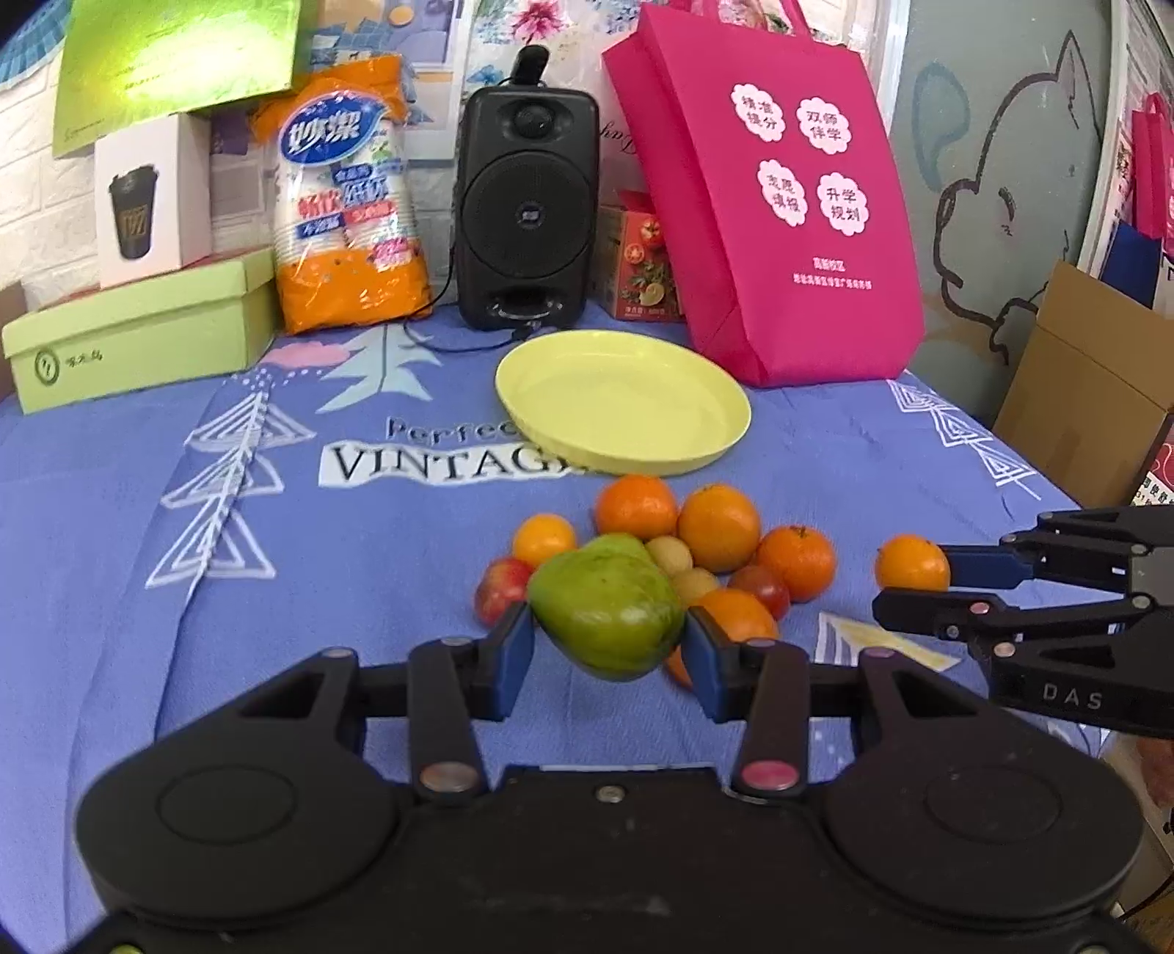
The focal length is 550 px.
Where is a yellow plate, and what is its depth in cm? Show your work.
Position in the image: (613, 402)
Endpoints: (500, 398), (749, 406)
Apparent size = √((749 − 500)² + (406 − 398)²) = 249 px
Actual size ≈ 17.9 cm
Distance = focal length × actual size / apparent size = 550 × 17.9 / 249 = 39.5 cm
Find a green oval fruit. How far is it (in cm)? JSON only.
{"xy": [613, 614], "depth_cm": 13.2}
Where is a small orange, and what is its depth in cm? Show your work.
Position in the image: (719, 525)
Endpoints: (689, 547), (753, 506)
Apparent size = √((753 − 689)² + (547 − 506)²) = 76 px
Actual size ≈ 3.8 cm
Distance = focal length × actual size / apparent size = 550 × 3.8 / 76 = 27.5 cm
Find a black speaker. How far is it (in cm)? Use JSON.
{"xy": [527, 164], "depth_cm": 40.9}
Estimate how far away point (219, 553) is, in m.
0.226
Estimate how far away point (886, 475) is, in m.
0.375
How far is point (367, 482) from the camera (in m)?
0.288
